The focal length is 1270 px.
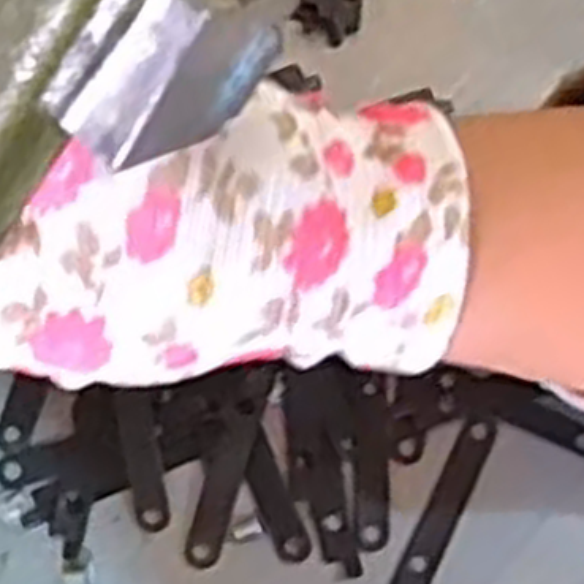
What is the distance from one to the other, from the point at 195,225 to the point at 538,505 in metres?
0.141

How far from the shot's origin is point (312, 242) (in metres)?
0.237

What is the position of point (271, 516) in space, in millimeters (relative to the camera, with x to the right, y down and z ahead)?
(-5, 56, 314)

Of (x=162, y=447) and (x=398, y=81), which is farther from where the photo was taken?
(x=398, y=81)

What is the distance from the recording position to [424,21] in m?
0.364

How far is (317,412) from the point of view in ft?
1.054

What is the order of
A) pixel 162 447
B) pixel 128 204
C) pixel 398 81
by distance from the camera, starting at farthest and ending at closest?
pixel 398 81, pixel 162 447, pixel 128 204

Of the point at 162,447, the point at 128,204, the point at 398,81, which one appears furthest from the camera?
the point at 398,81

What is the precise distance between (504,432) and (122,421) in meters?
0.096

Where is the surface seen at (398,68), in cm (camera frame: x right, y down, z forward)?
(2.9, -6.1, 35.6)

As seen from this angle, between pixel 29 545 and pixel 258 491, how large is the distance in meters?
0.058

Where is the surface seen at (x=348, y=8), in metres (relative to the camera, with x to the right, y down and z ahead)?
(0.016, -0.079, 0.360)

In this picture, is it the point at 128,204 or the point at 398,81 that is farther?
the point at 398,81

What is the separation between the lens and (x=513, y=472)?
32.4 cm

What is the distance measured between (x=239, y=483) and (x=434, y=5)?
14.9 centimetres

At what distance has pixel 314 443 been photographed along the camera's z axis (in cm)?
31.9

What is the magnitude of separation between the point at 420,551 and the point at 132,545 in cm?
7.1

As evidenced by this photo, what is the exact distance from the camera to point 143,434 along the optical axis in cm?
31.2

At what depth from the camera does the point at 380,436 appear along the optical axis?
1.056ft

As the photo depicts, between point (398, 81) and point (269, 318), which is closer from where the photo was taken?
point (269, 318)

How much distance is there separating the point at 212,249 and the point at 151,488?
102 millimetres

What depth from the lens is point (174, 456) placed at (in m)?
0.314

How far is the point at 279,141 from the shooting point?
0.237 metres
